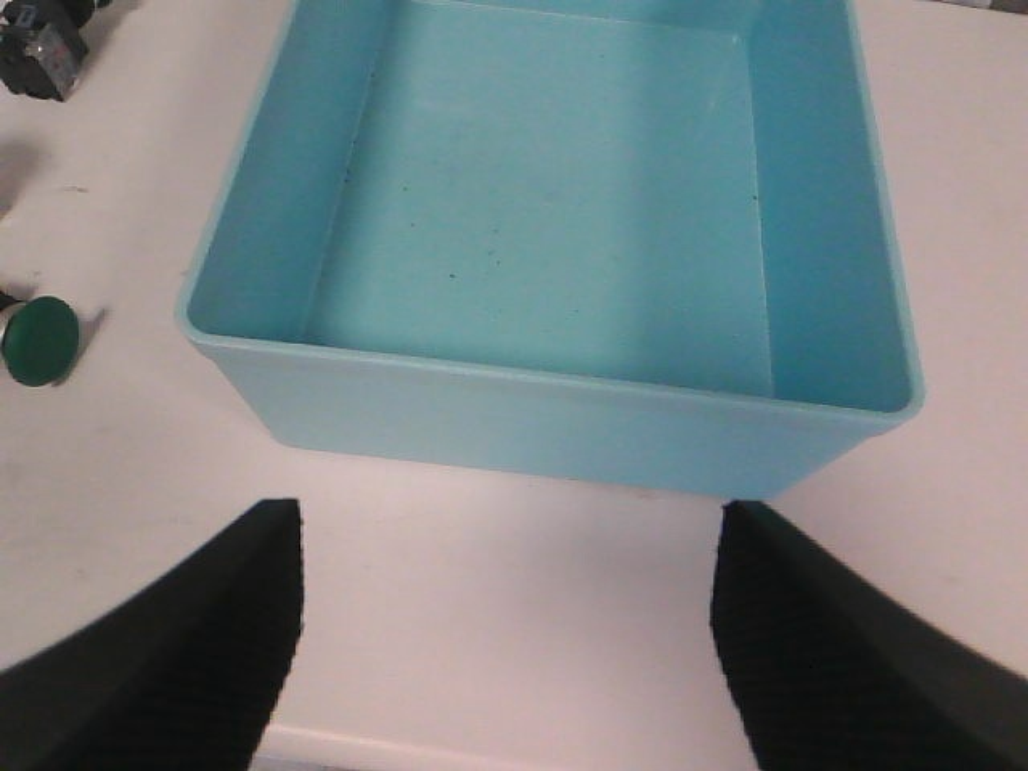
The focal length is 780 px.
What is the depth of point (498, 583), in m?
0.311
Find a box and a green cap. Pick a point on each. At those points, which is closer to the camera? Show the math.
Box: at (575, 240), depth ≈ 39.0 cm
Green cap: at (40, 338), depth ≈ 32.7 cm
Depths: 32.7 < 39.0
Closer: green cap
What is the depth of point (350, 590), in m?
0.307
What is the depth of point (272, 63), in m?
0.299
